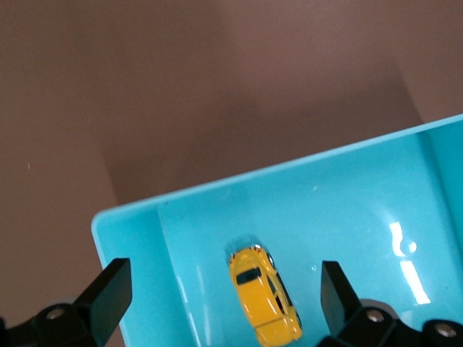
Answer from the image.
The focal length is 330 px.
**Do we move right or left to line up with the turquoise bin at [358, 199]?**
right

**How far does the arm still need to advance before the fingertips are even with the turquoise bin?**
16.6 centimetres

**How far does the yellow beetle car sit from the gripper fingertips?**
17.5 centimetres

